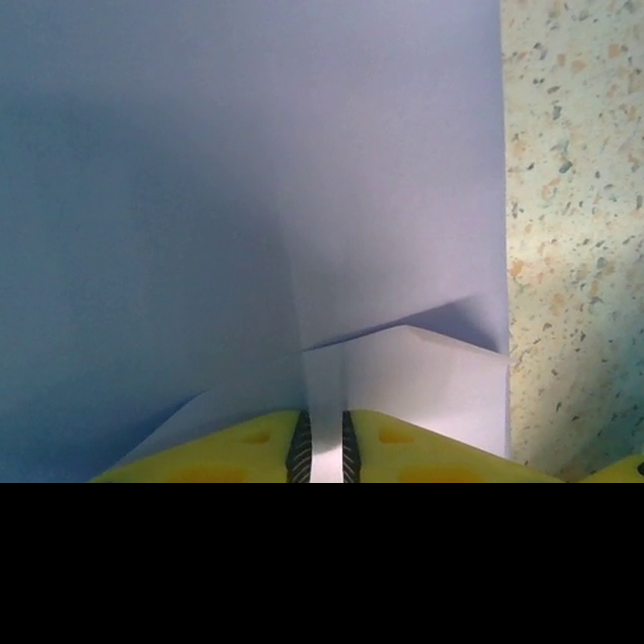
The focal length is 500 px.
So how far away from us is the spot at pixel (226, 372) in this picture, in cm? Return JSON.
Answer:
{"estimate_cm": 8.2}
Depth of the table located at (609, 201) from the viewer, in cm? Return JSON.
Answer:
{"estimate_cm": 10.8}
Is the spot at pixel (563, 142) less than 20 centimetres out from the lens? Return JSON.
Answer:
{"estimate": true}
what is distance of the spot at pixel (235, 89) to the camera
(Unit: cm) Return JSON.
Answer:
{"estimate_cm": 7.0}
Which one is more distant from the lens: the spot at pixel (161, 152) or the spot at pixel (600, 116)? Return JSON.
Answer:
{"estimate": "spot at pixel (600, 116)"}
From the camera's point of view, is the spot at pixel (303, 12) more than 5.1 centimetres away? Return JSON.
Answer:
{"estimate": true}
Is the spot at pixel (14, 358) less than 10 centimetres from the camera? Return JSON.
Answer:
{"estimate": true}
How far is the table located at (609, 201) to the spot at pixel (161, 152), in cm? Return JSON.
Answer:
{"estimate_cm": 9.4}
